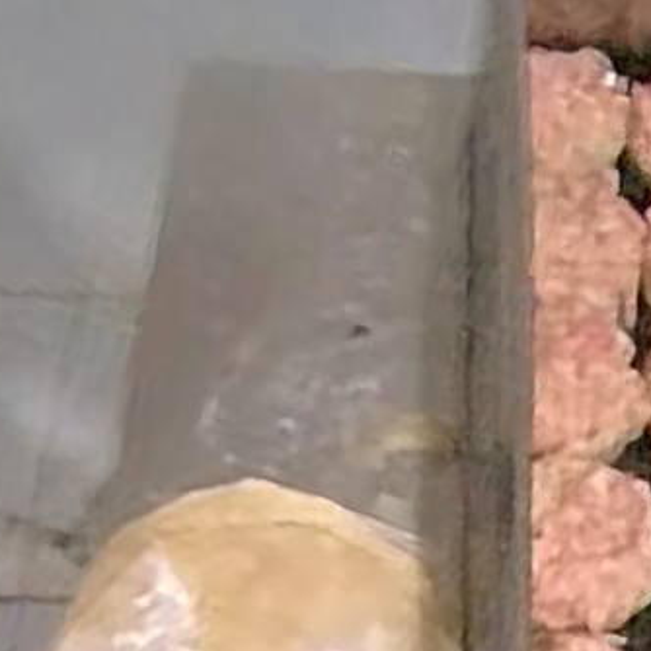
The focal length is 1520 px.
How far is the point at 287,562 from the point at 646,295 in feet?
0.374

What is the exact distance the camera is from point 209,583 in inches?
14.65

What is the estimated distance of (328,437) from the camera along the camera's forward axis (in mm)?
404

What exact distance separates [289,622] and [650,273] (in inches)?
5.03

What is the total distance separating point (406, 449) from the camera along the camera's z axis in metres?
0.395

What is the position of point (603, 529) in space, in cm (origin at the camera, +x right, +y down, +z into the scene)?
(6.2, 4.6, 33.7)

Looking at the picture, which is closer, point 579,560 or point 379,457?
point 579,560

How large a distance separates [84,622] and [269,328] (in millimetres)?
109

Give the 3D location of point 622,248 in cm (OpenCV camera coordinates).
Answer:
(7.7, -2.0, 38.9)

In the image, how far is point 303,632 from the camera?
36.4 cm

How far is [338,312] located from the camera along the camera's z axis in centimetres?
43.1

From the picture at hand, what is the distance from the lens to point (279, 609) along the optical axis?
1.206 ft

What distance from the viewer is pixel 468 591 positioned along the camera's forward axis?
0.360 meters

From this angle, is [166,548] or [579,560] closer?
[579,560]

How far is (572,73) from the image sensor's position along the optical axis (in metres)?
0.416

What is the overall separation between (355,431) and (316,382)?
2.5 cm

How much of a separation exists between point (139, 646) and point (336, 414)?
85 mm

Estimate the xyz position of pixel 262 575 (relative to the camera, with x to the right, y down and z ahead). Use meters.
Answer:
(-0.015, 0.061, 0.373)

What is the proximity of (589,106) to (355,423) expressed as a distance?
10.7 cm

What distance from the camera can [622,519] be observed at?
337 millimetres
